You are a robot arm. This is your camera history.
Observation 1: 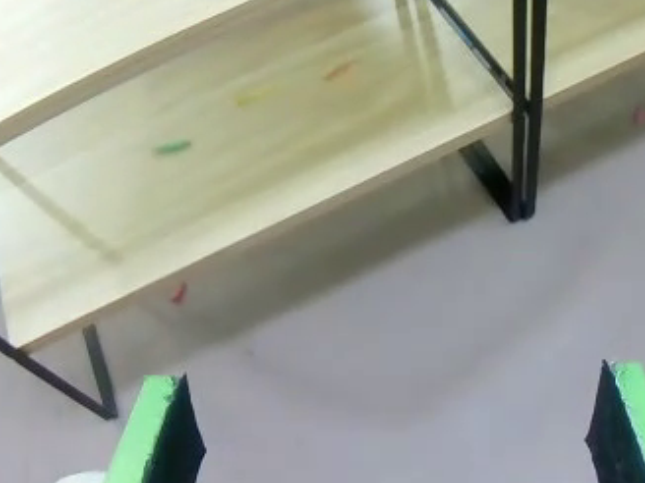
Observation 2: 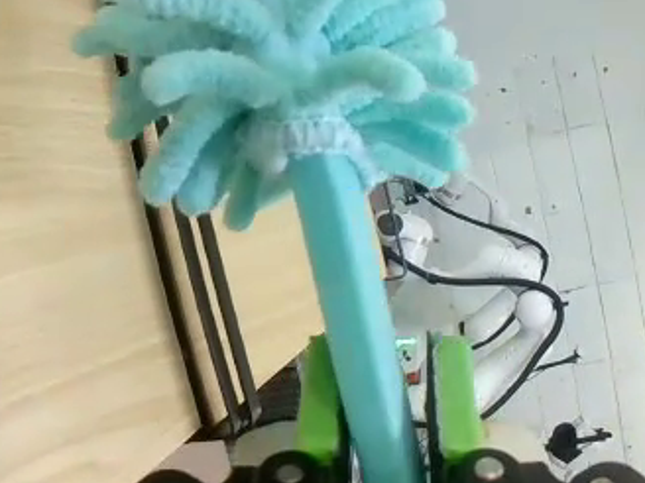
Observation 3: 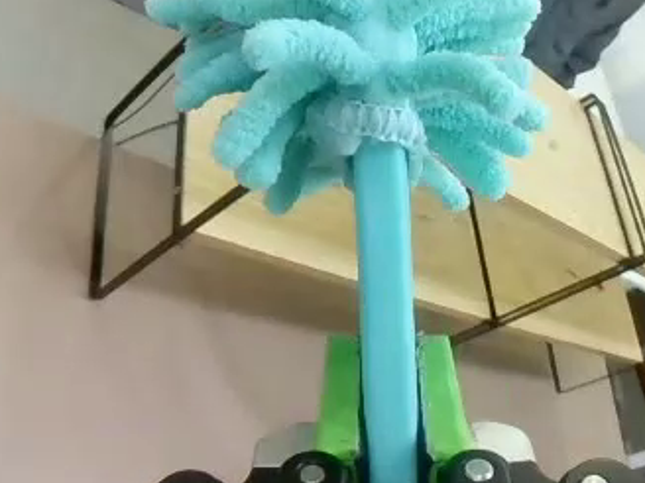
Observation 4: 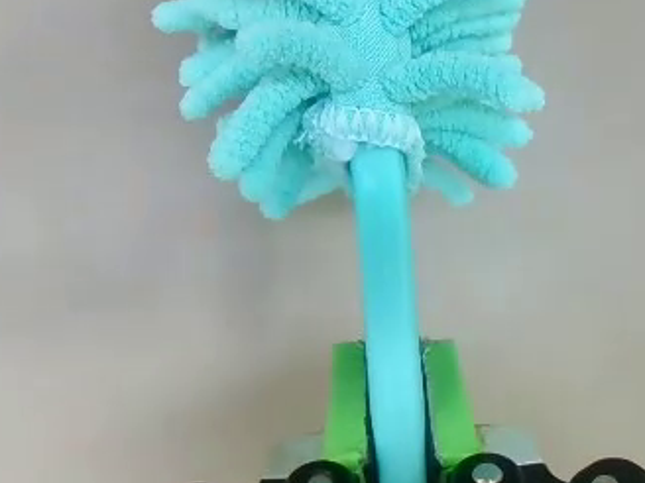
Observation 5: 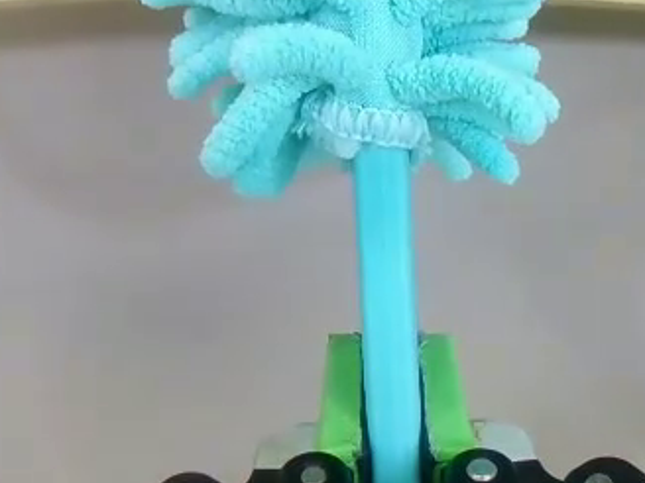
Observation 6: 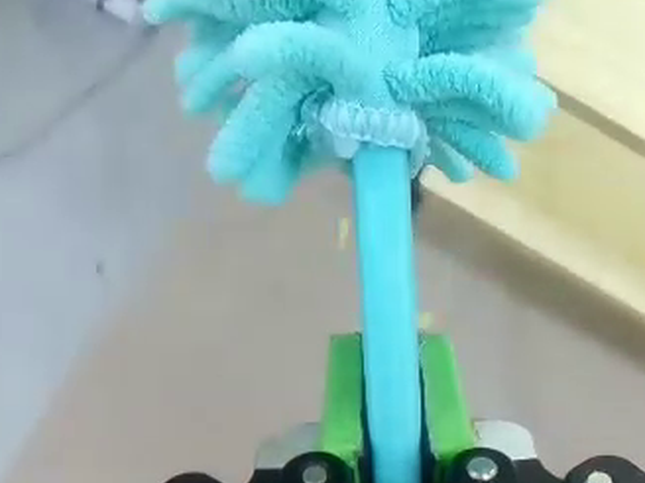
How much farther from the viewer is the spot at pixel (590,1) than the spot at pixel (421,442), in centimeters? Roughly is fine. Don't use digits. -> Twenty-one centimetres.
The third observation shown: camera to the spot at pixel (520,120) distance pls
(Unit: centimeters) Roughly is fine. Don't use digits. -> Thirteen centimetres.
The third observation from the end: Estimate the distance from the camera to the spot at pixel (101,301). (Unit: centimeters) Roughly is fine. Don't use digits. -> Twenty-five centimetres.
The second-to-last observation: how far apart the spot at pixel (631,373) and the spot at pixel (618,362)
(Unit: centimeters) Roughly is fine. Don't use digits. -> Two centimetres.
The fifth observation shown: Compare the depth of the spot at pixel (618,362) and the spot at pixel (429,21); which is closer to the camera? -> The spot at pixel (429,21).
